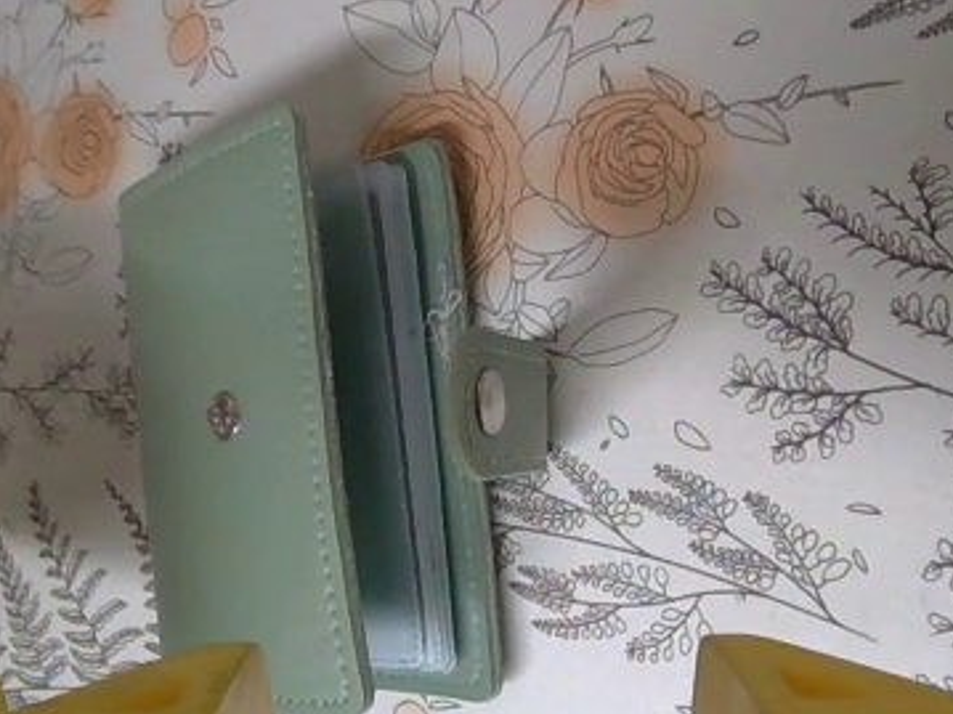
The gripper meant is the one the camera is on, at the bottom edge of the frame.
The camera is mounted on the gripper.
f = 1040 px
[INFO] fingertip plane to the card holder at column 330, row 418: 7.7 cm
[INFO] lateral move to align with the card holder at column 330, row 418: 2.3 cm left
